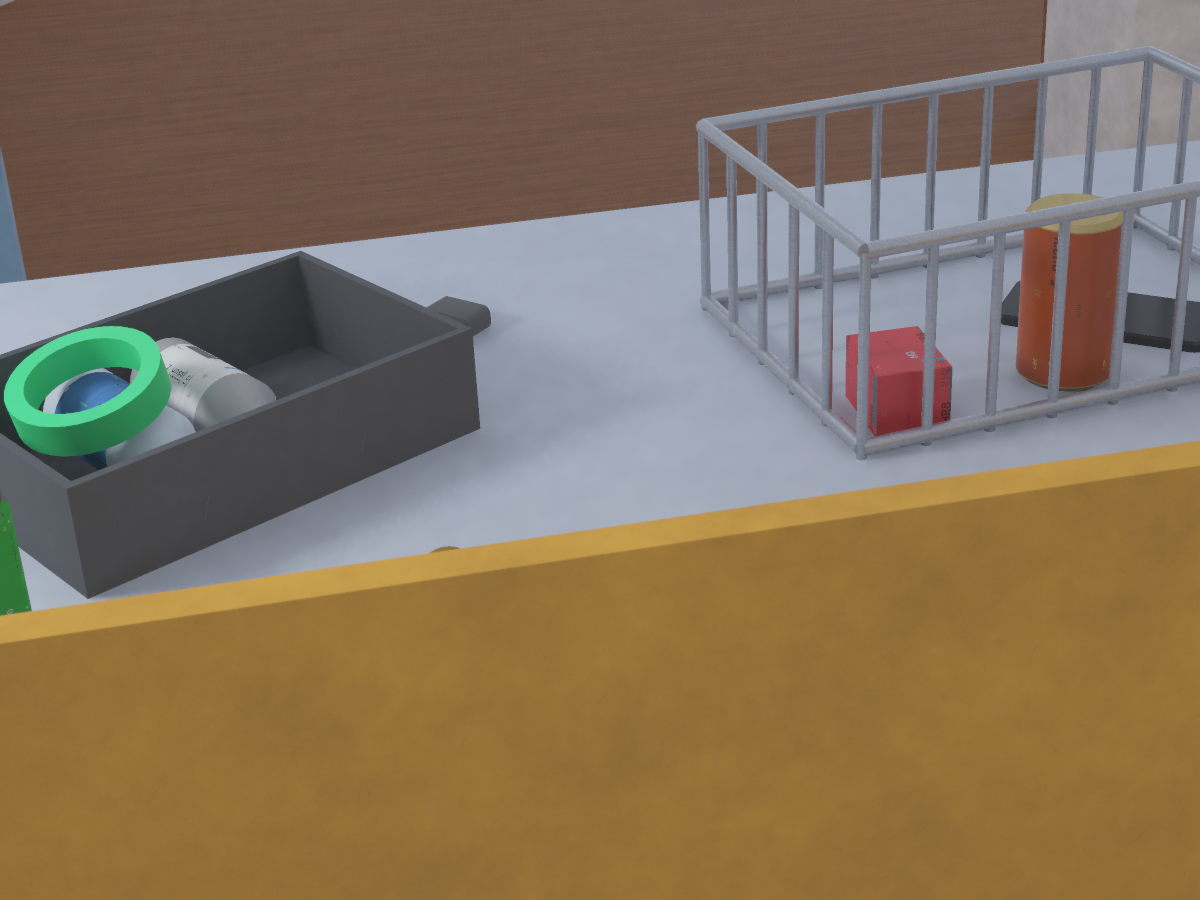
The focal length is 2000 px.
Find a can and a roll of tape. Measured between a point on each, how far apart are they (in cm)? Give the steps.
Can: pixel (1080, 300), depth ≈ 133.3 cm
Roll of tape: pixel (101, 418), depth ≈ 122.8 cm
Offset in the image plane ≈ 63.2 cm
Depth offset = 133.3 − 122.8 = 10.5 cm
Total distance = √(offset in the image plane² + depth offset²) = √(63.2² + 10.5²) = 64.1 cm
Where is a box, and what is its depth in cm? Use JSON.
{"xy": [898, 380], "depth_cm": 130.3}
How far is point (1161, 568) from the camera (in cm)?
84.3
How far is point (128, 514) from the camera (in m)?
1.187
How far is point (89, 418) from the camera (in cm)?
122.8
